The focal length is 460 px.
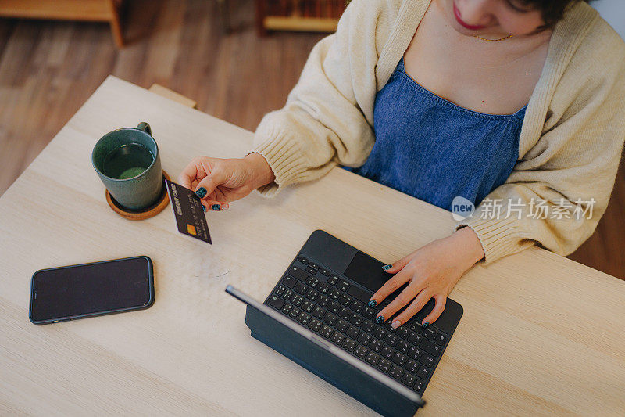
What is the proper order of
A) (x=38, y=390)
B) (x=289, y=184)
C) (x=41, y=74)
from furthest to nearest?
1. (x=41, y=74)
2. (x=289, y=184)
3. (x=38, y=390)

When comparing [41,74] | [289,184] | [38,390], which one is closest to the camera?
[38,390]

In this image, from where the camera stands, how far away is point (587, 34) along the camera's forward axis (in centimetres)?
69

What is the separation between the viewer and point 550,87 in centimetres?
72

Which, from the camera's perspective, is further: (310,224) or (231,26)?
(231,26)

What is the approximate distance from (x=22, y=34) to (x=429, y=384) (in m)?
2.20

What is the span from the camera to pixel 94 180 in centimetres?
85

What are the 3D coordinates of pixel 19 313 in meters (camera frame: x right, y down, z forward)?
(-0.47, 0.17, 0.74)

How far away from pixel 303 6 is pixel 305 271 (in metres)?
1.62

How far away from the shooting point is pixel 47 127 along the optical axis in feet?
5.92

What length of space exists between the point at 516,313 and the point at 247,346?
0.45 metres

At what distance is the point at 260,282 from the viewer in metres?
0.79

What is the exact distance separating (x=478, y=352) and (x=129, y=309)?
22.5 inches

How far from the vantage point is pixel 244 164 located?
2.63 feet

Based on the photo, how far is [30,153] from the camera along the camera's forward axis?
175 cm

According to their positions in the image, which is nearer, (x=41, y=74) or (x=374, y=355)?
(x=374, y=355)

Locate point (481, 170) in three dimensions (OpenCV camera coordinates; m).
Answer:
(0.32, -0.07, 0.87)

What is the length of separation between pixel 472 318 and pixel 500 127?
33cm

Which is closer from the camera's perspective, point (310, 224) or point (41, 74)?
point (310, 224)

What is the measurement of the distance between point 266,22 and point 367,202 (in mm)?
1445

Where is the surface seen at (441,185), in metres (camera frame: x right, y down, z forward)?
(0.26, -0.05, 0.93)

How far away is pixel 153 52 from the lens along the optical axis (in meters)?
1.99

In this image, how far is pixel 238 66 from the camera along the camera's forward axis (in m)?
1.98
